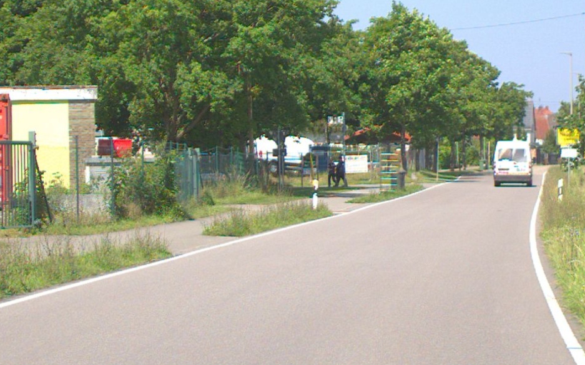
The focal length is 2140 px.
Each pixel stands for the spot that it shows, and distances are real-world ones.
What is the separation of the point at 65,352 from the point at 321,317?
4.59 metres

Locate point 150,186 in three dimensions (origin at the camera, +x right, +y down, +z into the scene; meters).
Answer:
(-3.56, 0.11, 53.51)

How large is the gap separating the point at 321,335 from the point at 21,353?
308 cm

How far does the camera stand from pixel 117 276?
1096 inches

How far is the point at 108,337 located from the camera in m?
18.1

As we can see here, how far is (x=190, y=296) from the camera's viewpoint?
23740mm

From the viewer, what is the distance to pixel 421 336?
18.5 meters

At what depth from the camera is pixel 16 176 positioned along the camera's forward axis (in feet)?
156

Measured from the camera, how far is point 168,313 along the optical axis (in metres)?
21.3

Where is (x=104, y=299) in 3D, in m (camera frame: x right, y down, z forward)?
(-2.06, 1.27, 23.42)

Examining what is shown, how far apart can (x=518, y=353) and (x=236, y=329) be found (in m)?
2.92

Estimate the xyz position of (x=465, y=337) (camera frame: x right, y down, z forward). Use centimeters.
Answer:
(150, 133, 1853)

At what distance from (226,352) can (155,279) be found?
1071 centimetres

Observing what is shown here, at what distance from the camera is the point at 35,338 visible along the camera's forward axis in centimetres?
1805

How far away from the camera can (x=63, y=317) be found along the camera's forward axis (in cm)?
2049

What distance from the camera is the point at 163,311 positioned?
70.8 feet
